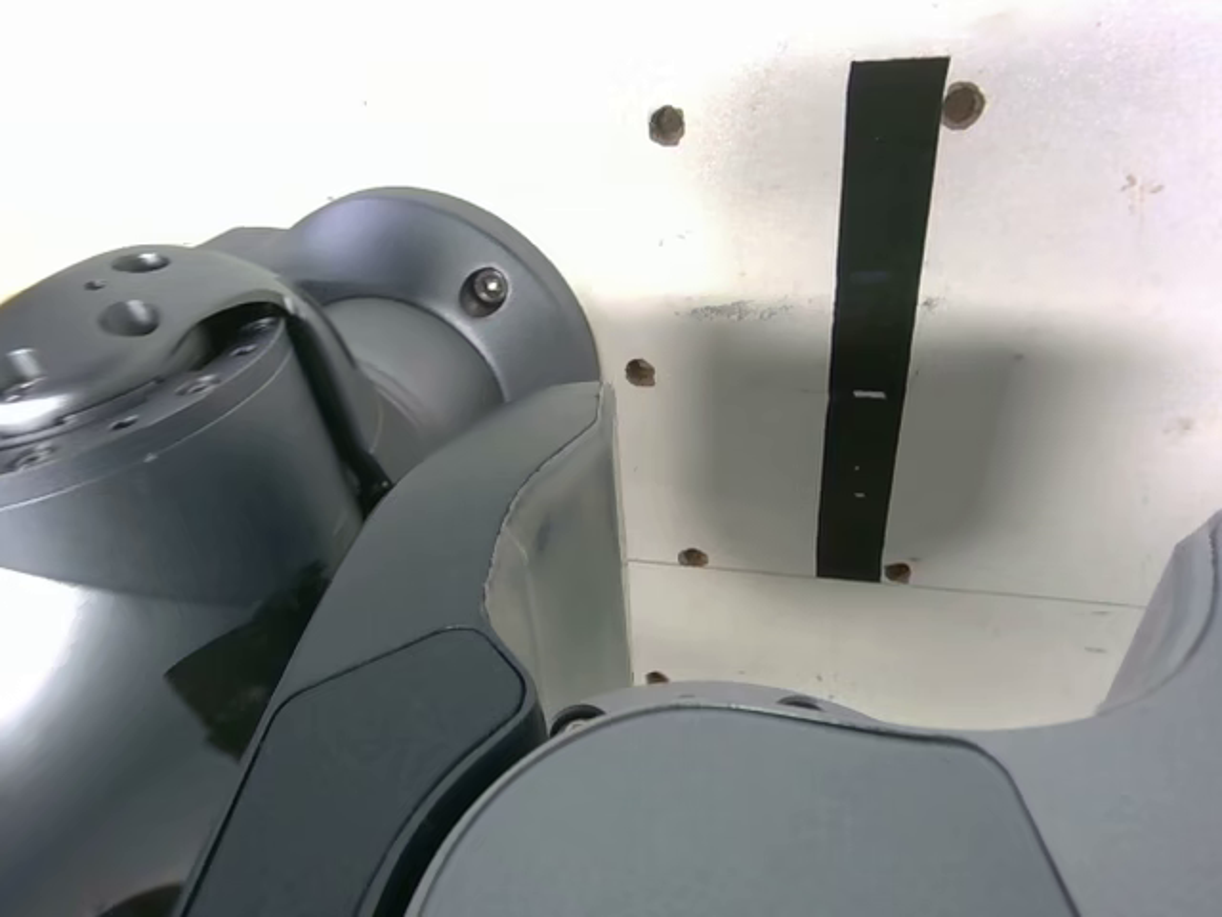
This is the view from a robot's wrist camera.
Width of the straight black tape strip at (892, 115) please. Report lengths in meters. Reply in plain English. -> Just about 0.020 m.
